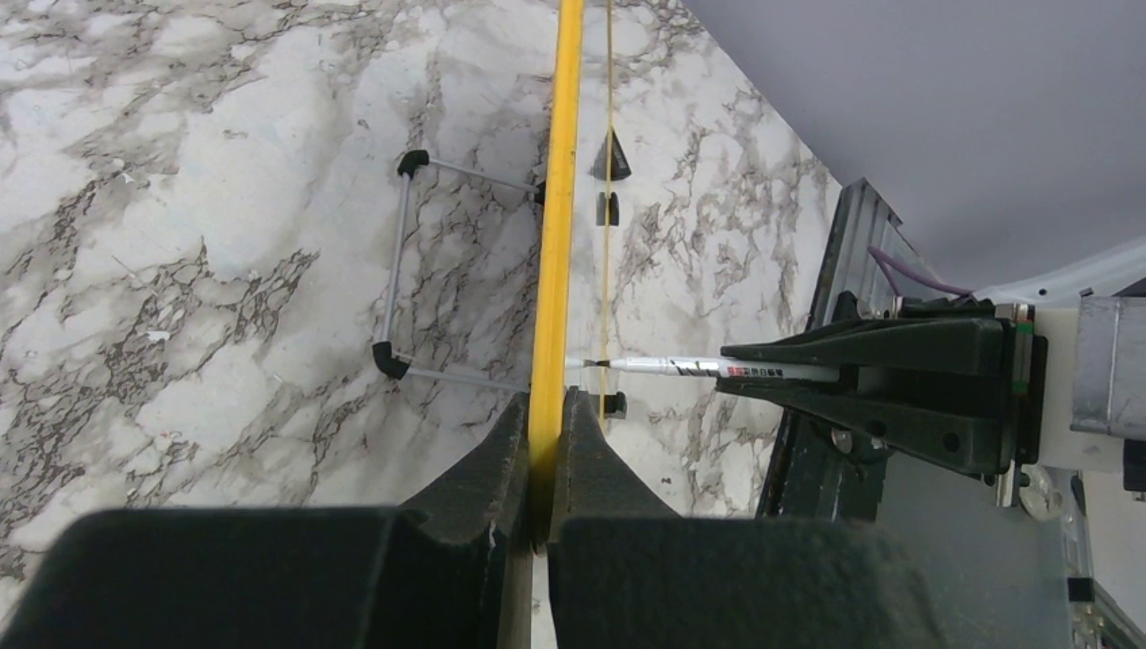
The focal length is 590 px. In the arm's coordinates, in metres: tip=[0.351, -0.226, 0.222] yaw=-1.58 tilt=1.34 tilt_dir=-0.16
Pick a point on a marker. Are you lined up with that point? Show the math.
Marker: at (675, 365)
Where the gripper would land if it went straight down: (357, 506)
Gap right in the picture ≈ 0.118 m
Gap up in the picture ≈ 0.061 m
Picture right, in the arm's axes = (cos(yaw), sin(yaw)) = (cos(-1.58), sin(-1.58)) = (-0.009, -1.000)
Picture up, in the arm's axes = (-sin(yaw), cos(yaw)) = (1.000, -0.009)
Move = gap right × picture right + gap up × picture up = 0.118 × (-0.009, -1.000) + 0.061 × (1.000, -0.009) = (0.060, -0.119) m
Goal = tip + move = (0.351, -0.226) + (0.060, -0.119) = (0.411, -0.345) m
Length of the move = √(0.060² + (-0.119)²) = 0.133 m
Lined up (within 0.02 m)? 0.133 ≥ 0.02, so no
